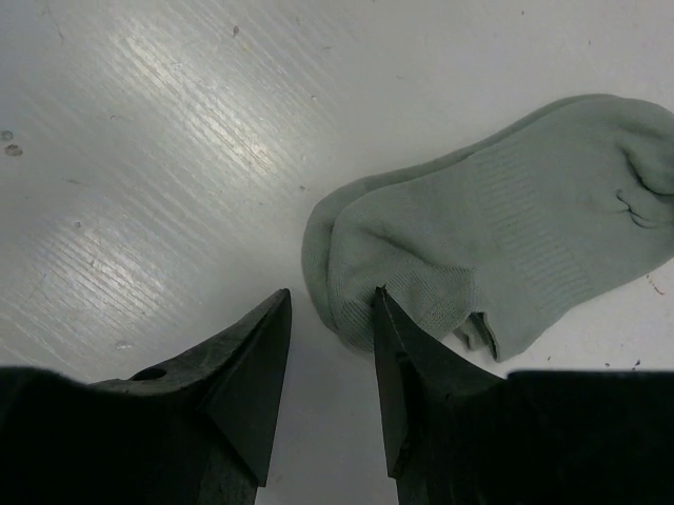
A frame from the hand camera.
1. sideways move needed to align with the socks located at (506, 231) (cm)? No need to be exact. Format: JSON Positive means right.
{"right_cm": 7}
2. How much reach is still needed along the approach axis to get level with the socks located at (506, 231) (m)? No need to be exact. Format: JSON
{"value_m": 0.03}
